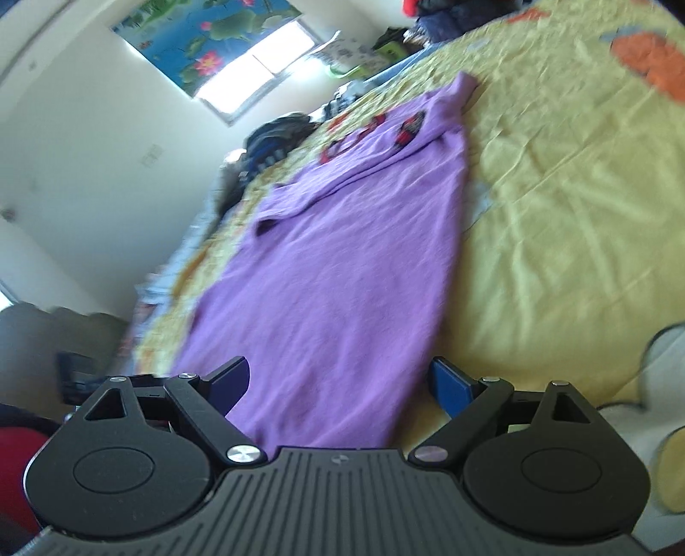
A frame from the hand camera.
Q1. How far is the surface at (480,45) located from the surface at (106,115)? Use mm.
A1. 2590 millimetres

Q2. What's the as-the-crow-flies distance from the surface at (276,106) to the surface at (577,267)? Use mm.
A2. 2657 millimetres

Q3. Does the surface at (244,105) lie beyond 1000 millimetres of the camera? (yes/no)
A3. yes

